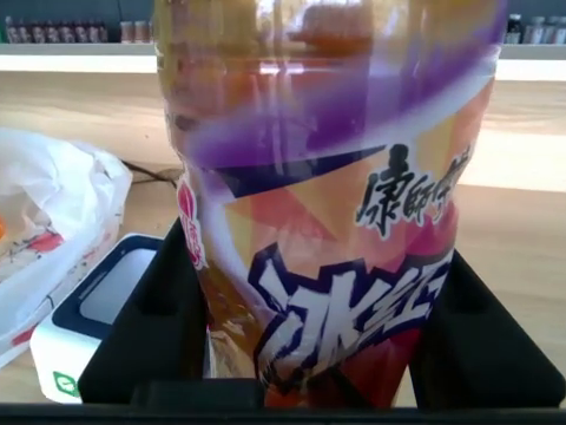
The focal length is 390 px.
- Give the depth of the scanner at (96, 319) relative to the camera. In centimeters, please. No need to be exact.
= 24
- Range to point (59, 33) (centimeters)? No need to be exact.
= 172
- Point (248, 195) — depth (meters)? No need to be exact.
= 0.07
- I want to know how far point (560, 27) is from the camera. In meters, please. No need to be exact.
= 1.47
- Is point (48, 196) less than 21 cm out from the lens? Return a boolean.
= false
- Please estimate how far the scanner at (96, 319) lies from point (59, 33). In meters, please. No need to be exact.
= 1.94
